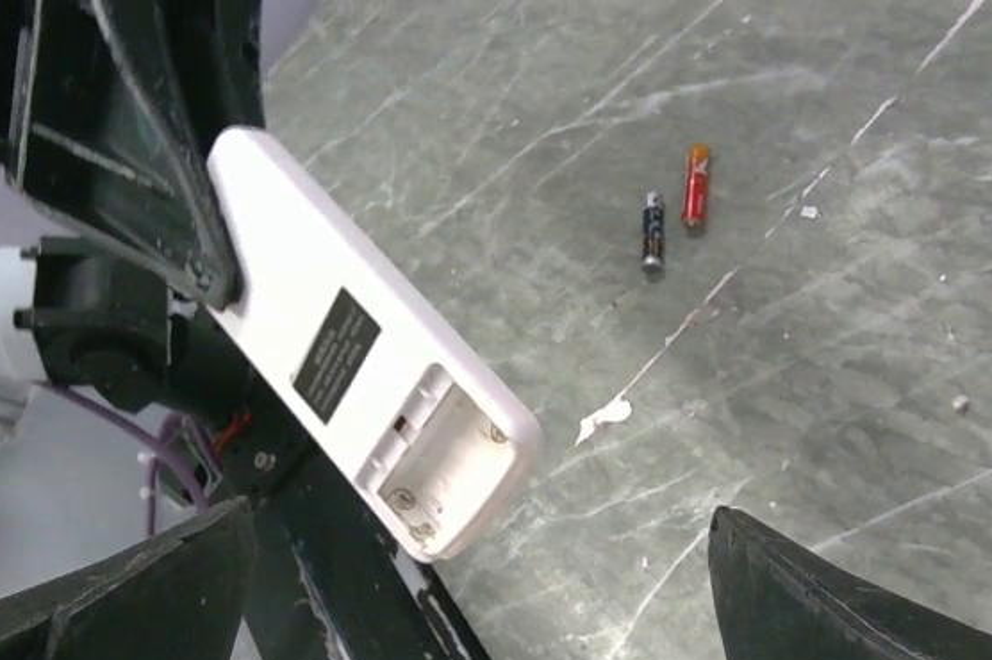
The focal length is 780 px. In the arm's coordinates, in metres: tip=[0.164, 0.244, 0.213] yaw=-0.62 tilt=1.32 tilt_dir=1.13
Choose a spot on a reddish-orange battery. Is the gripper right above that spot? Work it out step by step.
Reddish-orange battery: at (696, 182)
Spot straight below the gripper: (787, 634)
Error right in the image ≈ -0.011 m
Error up in the image ≈ 0.216 m
Image right, in the arm's axes = (cos(yaw), sin(yaw)) = (cos(-0.62), sin(-0.62)) = (0.814, -0.581)
Image up, in the arm's axes = (-sin(yaw), cos(yaw)) = (0.581, 0.814)
Move = error right · image right + error up · image up = -0.011 · (0.814, -0.581) + 0.216 · (0.581, 0.814) = (0.117, 0.182) m
Goal = tip + move = (0.164, 0.244) + (0.117, 0.182) = (0.281, 0.426) m
Distance to move = √(0.117² + 0.182²) = 0.216 m
Lined up (within 0.02 m)? 0.216 ≥ 0.02, so no
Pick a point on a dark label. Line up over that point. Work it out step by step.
Dark label: at (350, 330)
Spot straight below the gripper: (787, 634)
Error right in the image ≈ -0.049 m
Error up in the image ≈ 0.062 m
Image right, in the arm's axes = (cos(yaw), sin(yaw)) = (cos(-0.62), sin(-0.62)) = (0.814, -0.581)
Image up, in the arm's axes = (-sin(yaw), cos(yaw)) = (0.581, 0.814)
Move = error right · image right + error up · image up = -0.049 · (0.814, -0.581) + 0.062 · (0.581, 0.814) = (-0.004, 0.079) m
Goal = tip + move = (0.164, 0.244) + (-0.004, 0.079) = (0.160, 0.323) m
Distance to move = √((-0.004)² + 0.079²) = 0.079 m
Lined up already (within 0.02 m)? 0.079 ≥ 0.02, so no
